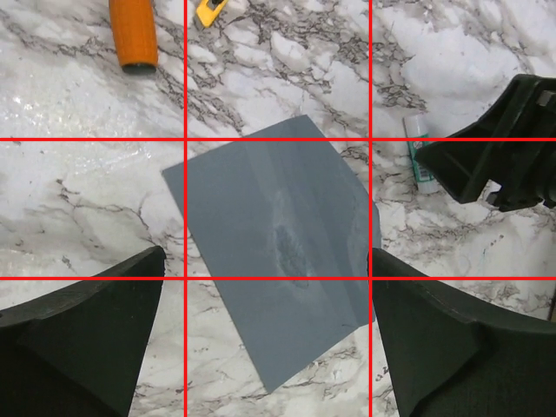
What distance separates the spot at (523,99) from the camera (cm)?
22.5 cm
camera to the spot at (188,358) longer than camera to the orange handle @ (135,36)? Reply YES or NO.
YES
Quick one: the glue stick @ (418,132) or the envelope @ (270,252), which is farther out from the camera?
the glue stick
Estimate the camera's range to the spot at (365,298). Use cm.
35.0 cm
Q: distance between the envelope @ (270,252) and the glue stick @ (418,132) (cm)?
20.1 cm
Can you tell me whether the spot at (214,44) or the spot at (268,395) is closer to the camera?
the spot at (214,44)
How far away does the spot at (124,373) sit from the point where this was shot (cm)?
11.1 cm
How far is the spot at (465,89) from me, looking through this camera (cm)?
37.9 cm
